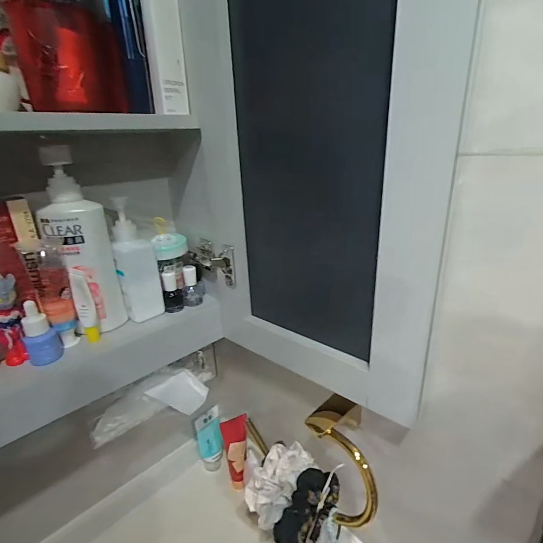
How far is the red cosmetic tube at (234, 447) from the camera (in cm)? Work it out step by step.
Edge pixels: (237, 416), (237, 489)
Real span ≈ 14.1 cm
Span in pixels = 489 - 416 = 73 px
Focal length ≈ 330 px
Depth = focal length × real span / span in pixels = 330 × 14.1 / 73 = 63.7 cm
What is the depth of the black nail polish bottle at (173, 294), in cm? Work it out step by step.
Edge pixels: (169, 271), (175, 312)
Real span ≈ 6.3 cm
Span in pixels = √((175 - 169)² + (312 - 271)²) = 41 px
Depth = focal length × real span / span in pixels = 330 × 6.3 / 41 = 50.7 cm
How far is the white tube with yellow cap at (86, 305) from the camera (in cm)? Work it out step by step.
Edge pixels: (75, 268), (94, 342)
Real span ≈ 9.7 cm
Span in pixels = √((94 - 75)² + (342 - 268)²) = 76 px
Depth = focal length × real span / span in pixels = 330 × 9.7 / 76 = 42.1 cm
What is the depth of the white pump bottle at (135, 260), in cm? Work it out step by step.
Edge pixels: (118, 196), (150, 319)
Real span ≈ 17.7 cm
Span in pixels = √((150 - 118)² + (319 - 196)²) = 127 px
Depth = focal length × real span / span in pixels = 330 × 17.7 / 127 = 46.0 cm
